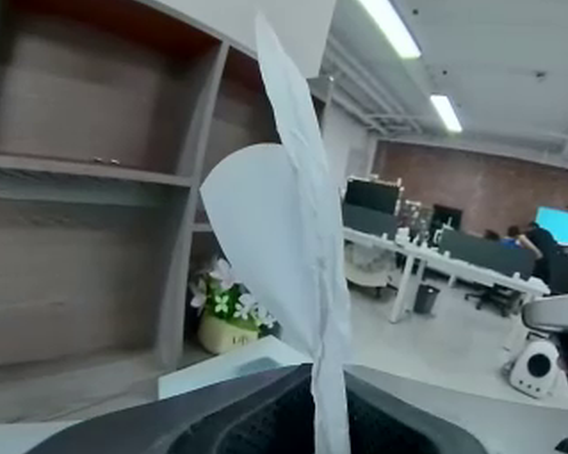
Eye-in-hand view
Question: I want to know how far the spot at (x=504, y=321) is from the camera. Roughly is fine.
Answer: The camera is 2.7 metres from the spot at (x=504, y=321).

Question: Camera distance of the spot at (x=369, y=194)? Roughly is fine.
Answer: Approximately 2.7 metres.

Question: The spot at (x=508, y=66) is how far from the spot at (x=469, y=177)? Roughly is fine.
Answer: Best guess: 2.3 metres.

